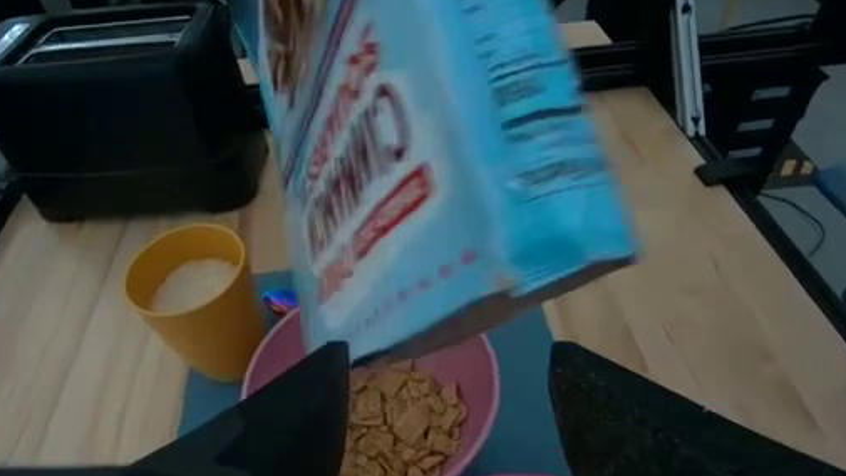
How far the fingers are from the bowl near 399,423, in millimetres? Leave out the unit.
255
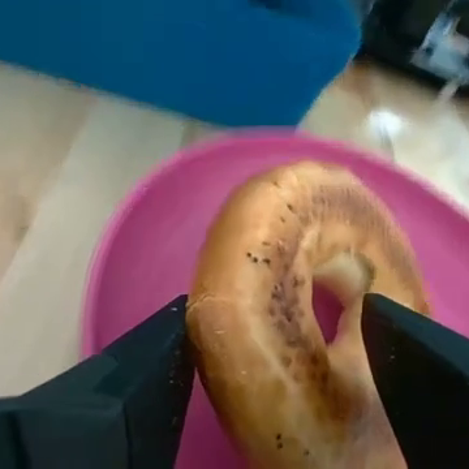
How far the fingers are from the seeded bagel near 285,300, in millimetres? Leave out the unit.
14
